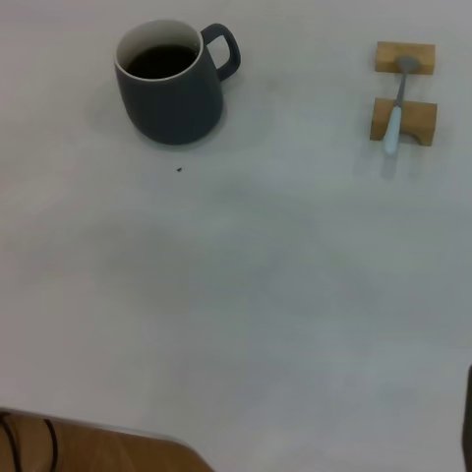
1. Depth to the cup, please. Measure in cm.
54.1 cm.
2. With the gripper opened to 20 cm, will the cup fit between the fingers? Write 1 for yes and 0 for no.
1
